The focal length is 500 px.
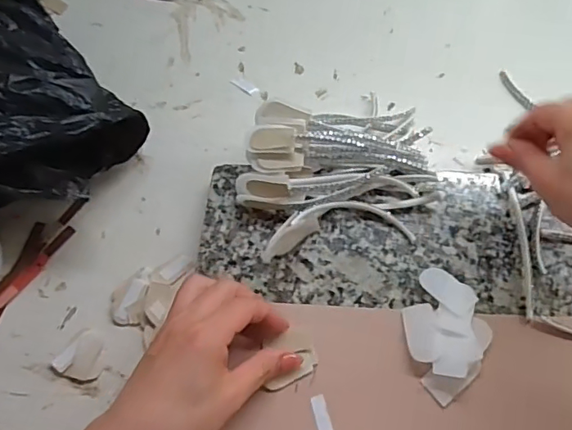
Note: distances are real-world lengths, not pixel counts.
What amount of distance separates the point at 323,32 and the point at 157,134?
0.680 ft

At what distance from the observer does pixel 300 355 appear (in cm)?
37.9

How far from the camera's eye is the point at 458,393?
358mm

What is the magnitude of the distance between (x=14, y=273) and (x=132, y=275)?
4.40 inches

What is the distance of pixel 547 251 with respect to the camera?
0.390m

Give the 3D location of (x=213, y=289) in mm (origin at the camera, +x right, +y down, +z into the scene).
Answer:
(-49, 51, 361)

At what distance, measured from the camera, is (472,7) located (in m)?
0.524

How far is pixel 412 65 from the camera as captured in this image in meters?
0.506

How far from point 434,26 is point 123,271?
39.7 cm

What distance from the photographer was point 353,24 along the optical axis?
0.532 m

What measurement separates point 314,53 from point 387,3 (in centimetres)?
10.4

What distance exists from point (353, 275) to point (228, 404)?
0.442 feet

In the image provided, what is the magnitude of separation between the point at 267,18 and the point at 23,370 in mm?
410

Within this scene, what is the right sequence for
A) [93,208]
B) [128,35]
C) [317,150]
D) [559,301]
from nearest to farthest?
[559,301] → [317,150] → [93,208] → [128,35]

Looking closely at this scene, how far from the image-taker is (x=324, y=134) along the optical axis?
41.0 cm

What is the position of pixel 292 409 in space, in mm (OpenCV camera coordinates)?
(6, 136, 369)

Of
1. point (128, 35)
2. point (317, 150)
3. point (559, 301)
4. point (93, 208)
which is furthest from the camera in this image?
point (128, 35)

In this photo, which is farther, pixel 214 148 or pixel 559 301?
pixel 214 148

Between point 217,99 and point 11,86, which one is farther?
point 217,99

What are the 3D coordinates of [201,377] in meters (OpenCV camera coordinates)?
(-0.050, 0.097, 0.315)

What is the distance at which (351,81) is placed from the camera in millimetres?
505

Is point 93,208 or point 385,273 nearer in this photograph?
point 385,273

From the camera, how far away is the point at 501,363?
0.359 metres
